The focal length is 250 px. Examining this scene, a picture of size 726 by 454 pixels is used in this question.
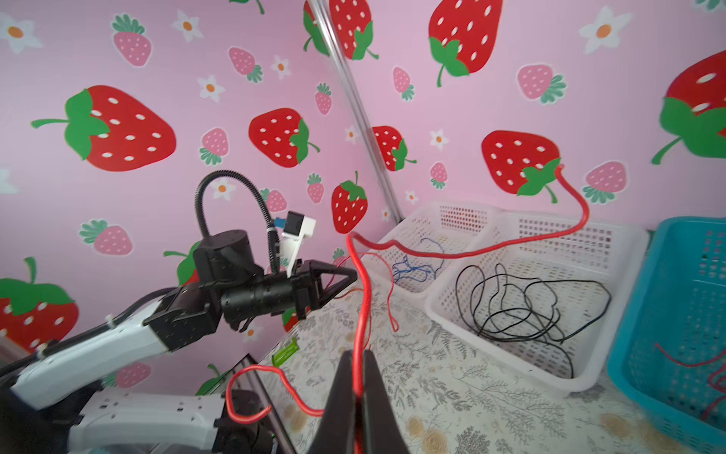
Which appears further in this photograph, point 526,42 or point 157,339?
point 526,42

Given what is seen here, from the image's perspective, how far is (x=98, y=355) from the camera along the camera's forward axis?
33.8 cm

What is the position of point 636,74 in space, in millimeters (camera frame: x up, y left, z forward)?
(232, -471, 430)

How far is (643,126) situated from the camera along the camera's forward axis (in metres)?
0.456

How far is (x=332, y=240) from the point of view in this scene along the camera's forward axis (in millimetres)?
930

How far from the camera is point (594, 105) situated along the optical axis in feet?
1.597

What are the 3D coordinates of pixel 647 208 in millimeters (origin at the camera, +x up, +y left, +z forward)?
(23, -579, 508)

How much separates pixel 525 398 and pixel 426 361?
0.577ft

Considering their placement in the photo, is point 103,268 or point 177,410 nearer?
point 177,410

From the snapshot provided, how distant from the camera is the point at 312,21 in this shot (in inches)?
31.83

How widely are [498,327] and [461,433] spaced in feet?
0.650

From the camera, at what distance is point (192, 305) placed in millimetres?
348

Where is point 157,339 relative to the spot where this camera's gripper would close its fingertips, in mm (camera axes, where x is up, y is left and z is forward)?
(-100, 272, 249)

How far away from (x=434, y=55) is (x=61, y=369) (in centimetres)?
88.3

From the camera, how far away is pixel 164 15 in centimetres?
59.3

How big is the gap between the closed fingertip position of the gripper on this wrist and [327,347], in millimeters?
641

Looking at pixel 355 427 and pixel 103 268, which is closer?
pixel 355 427

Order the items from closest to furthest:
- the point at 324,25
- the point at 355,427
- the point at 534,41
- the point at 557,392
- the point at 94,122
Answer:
the point at 355,427
the point at 557,392
the point at 534,41
the point at 94,122
the point at 324,25

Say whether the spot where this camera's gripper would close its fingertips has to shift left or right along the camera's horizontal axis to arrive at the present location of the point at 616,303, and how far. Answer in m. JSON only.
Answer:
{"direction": "right", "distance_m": 0.377}

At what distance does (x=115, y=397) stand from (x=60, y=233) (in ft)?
1.172

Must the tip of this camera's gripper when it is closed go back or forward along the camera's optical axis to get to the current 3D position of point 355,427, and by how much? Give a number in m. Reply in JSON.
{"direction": "back", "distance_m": 0.019}

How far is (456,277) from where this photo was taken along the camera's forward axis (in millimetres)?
551

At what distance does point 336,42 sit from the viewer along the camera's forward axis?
0.840 meters

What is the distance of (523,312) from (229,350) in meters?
0.778

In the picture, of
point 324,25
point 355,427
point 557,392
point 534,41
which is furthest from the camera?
point 324,25

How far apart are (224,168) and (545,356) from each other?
2.689 ft

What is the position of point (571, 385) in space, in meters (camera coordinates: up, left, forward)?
(-0.192, -0.266, 0.316)
